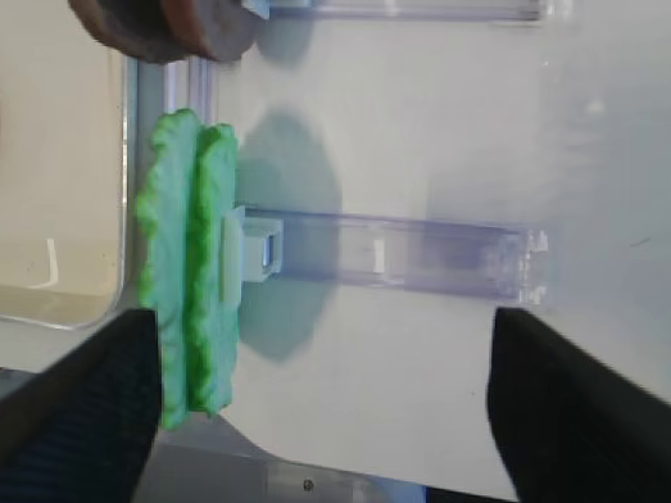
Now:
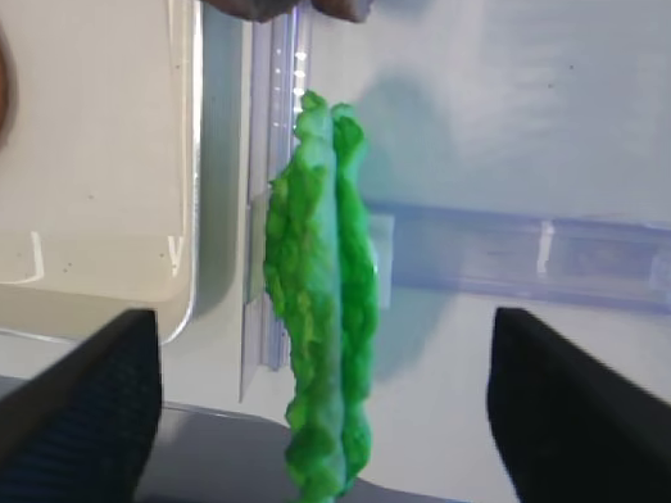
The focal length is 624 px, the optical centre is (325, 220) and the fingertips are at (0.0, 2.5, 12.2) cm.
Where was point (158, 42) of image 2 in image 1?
[101, 90]
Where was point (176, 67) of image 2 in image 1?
[116, 107]
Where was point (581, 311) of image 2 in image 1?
[436, 297]
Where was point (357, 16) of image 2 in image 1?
[216, 56]
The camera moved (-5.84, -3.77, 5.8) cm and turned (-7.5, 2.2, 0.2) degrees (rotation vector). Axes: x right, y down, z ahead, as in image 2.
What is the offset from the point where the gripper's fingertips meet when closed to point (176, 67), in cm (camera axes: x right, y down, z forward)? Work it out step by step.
In image 1: (116, 107)
Lens distortion: small
With the camera's turn undone = (116, 107) rotated by (7.5, -2.2, -0.2) degrees = (81, 19)
Parallax in x = 81 - 176 = -95 px
Pixels from centre = 81 - 325 = -244 px
Depth = (focal length * move right - pixels from centre * move ahead) / parallax = (624 * (-5.84) - (-244) * 5.8) / (-95) = (-3644.16 - (-1415.2)) / (-95) = -2228.96 / (-95) = 23.5 cm
Right of the camera = (x - centre x) * depth / focal length = (176 - 325) * 23.5 / 624 = -5.6 cm
Down from the camera = (y - centre y) * depth / focal length = (67 - 220) * 23.5 / 624 = -5.8 cm
Offset = (right, down, depth) - fingertips = (-5.6, -5.8, 23.5) - (0.0, 2.5, 12.2) = (-5.6, -8.3, 11.3) cm
Between the fingers? no
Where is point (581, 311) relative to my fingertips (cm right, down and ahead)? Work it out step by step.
In image 1: (436, 297)
Lens distortion: small
With the camera's turn undone = (436, 297) rotated by (7.5, -2.2, -0.2) degrees = (411, 214)
Parallax in x = 411 - 581 = -170 px
Pixels from centre = 411 - 325 = 86 px
Depth = (focal length * move right - pixels from centre * move ahead) / parallax = (624 * (-5.84) - 86 * 5.8) / (-170) = (-3644.16 - 498.8) / (-170) = -4142.96 / (-170) = 24.4 cm
Right of the camera = (x - centre x) * depth / focal length = (581 - 325) * 24.4 / 624 = 10.0 cm
Down from the camera = (y - centre y) * depth / focal length = (311 - 220) * 24.4 / 624 = 3.6 cm
Offset = (right, down, depth) - fingertips = (10.0, 3.6, 24.4) - (0.0, 2.5, 12.2) = (10.0, 1.1, 12.2) cm
Between the fingers? no
